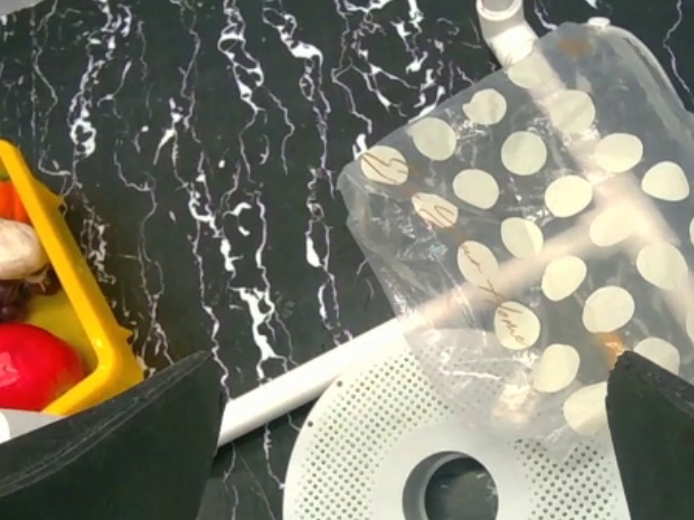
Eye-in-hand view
Question: Estimate how much forward motion is left before the fingertips draw level with the zip-top bag at pixel 590,219. Give it in metres.
Answer: That'd be 0.199 meters.

Question: Which way must you shift to be aligned with the zip-top bag at pixel 590,219: left or right?
Answer: It's right for the zip-top bag at pixel 590,219.

